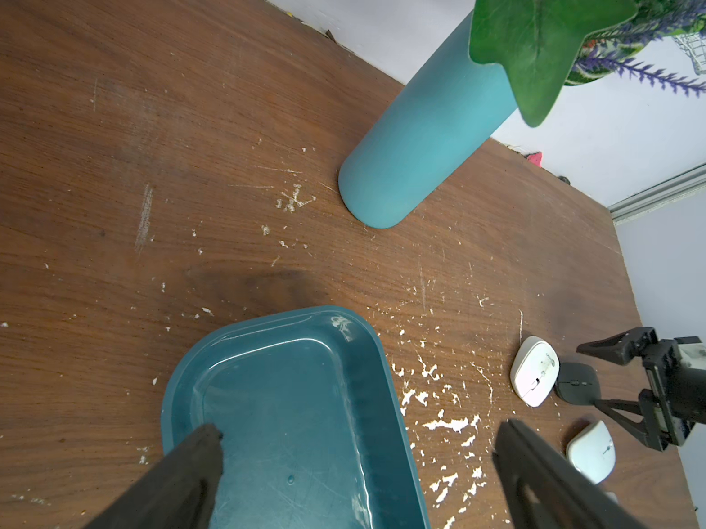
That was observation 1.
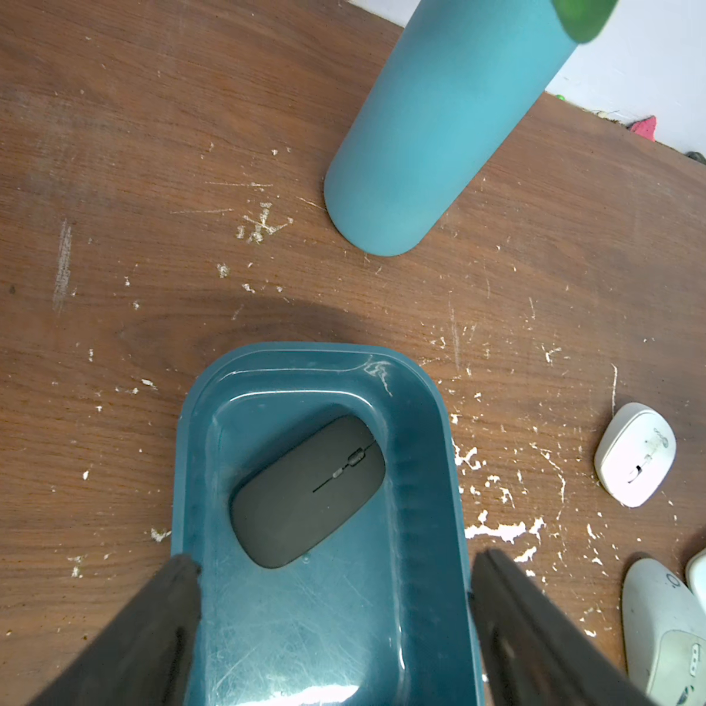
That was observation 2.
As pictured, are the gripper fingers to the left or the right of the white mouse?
left
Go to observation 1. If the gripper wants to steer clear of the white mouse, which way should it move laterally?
left
